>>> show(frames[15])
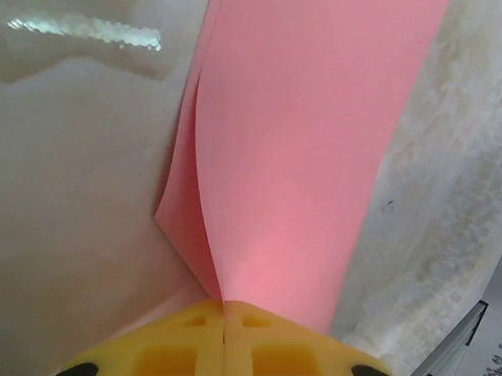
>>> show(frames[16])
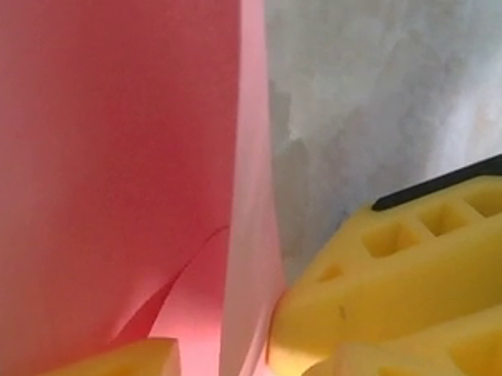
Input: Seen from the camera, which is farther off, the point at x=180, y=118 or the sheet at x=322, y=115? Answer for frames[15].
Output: the sheet at x=322, y=115
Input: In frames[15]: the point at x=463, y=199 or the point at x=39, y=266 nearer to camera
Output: the point at x=39, y=266
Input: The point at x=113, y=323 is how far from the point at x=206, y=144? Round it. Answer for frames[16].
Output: 3 cm
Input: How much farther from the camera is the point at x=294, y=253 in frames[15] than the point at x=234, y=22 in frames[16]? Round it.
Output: 3 cm
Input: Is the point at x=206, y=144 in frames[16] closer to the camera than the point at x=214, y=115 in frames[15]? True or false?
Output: false
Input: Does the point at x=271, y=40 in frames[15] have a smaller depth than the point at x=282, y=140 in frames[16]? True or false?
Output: true
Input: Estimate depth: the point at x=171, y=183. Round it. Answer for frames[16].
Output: 11 cm
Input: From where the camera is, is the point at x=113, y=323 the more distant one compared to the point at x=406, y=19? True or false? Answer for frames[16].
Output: false
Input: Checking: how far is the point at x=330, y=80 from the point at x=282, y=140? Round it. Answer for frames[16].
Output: 2 cm
